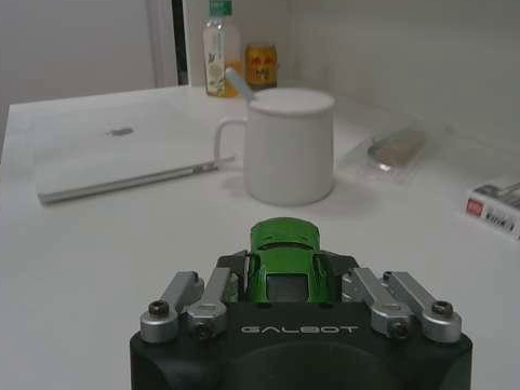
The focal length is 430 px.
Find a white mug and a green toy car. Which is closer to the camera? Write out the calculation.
White mug: at (289, 146), depth ≈ 39.1 cm
Green toy car: at (289, 259), depth ≈ 19.8 cm
Compare the depths: 19.8 < 39.1
Closer to the camera: green toy car
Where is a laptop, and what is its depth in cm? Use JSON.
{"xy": [118, 152], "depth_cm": 51.1}
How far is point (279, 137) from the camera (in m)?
0.39
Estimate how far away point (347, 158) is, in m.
0.52
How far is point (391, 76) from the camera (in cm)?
70.1
